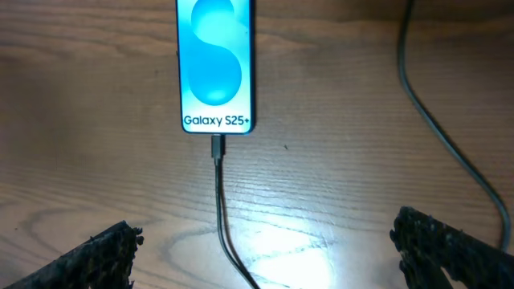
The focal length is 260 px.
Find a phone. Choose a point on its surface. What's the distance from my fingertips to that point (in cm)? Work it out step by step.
Where the fingertips would meet: at (253, 238), depth ≈ 9.5 cm
Phone: at (214, 21), depth ≈ 23.3 cm
Ahead = object depth - fingertip depth = 23.3 - 9.5 = 13.8 cm
Right of the fingertips ≈ -3.5 cm
Down from the fingertips ≈ -14.5 cm
Total distance = sqrt(ahead^2 + right^2 + down^2) = sqrt(13.8^2 + (-3.5)^2 + (-14.5)^2) = 20.3 cm
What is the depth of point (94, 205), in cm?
31.3
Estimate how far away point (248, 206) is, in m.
0.26
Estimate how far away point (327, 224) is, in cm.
24.3
